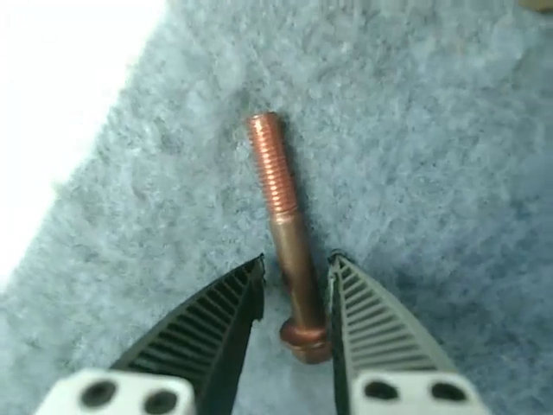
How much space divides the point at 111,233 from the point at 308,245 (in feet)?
0.209

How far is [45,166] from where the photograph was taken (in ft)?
0.398

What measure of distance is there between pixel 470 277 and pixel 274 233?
61 mm

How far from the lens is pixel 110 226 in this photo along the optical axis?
0.413ft

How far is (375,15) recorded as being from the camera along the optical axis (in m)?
0.098

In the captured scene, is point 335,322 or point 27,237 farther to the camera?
point 27,237

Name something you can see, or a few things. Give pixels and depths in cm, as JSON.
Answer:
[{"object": "copper bolt", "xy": [285, 225], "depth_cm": 11.3}]

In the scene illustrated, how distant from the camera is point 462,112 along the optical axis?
0.339 feet

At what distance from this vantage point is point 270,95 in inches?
4.21

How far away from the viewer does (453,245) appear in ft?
0.381

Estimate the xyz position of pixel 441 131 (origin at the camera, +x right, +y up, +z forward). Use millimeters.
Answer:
(45, 20, 106)

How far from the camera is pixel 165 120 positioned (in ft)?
0.369

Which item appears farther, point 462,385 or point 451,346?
point 451,346

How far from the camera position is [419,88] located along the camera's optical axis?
10.2 centimetres

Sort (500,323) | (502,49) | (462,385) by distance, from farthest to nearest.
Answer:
(500,323)
(502,49)
(462,385)

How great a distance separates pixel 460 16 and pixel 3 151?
13.5 cm

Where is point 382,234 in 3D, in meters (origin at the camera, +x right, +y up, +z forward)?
(0.032, -0.008, 0.117)

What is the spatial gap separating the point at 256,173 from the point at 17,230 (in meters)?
0.083
